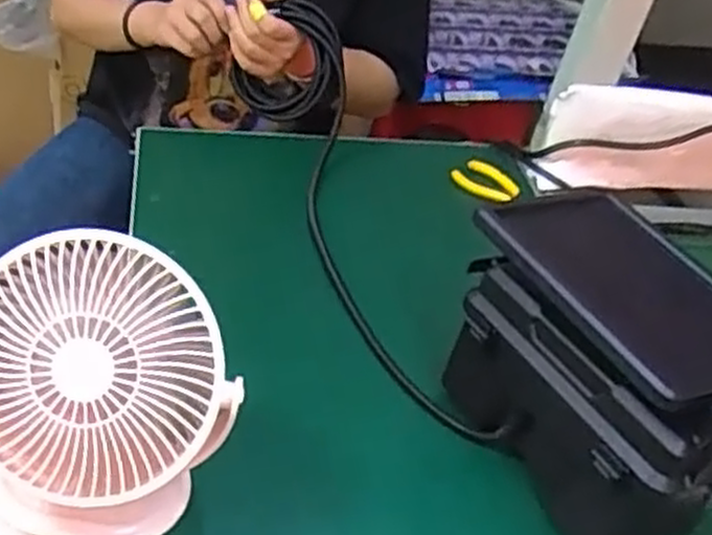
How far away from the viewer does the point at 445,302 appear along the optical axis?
81.1 cm

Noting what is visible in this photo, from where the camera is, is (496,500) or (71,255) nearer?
(71,255)

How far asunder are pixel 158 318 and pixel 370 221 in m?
0.415

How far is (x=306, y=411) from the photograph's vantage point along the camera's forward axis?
0.651m

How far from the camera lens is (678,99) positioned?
0.840 meters

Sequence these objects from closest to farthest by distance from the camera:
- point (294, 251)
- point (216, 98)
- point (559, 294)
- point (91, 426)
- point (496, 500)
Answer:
point (91, 426), point (559, 294), point (496, 500), point (294, 251), point (216, 98)

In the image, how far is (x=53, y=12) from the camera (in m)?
1.023

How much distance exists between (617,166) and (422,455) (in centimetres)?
42.7

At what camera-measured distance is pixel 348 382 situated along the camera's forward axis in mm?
662

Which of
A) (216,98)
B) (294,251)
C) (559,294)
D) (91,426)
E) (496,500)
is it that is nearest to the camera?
(91,426)

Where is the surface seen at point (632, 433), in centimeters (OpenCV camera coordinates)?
(14.6, 9.1, 49.7)

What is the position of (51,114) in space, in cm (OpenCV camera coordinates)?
(-62.0, -31.3, 160.9)

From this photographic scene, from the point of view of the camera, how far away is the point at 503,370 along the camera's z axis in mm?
571

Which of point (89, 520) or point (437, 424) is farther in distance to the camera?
point (437, 424)

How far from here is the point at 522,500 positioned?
0.565m

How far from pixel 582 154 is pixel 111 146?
58.0 centimetres

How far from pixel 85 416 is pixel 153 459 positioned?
4.5 centimetres

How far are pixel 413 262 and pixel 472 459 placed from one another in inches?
10.90

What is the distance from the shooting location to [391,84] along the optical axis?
1016 mm

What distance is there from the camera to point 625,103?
0.837m

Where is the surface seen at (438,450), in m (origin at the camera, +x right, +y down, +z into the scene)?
(0.053, 0.126, 0.600)

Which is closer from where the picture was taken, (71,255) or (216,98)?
(71,255)

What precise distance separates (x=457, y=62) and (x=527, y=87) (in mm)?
135
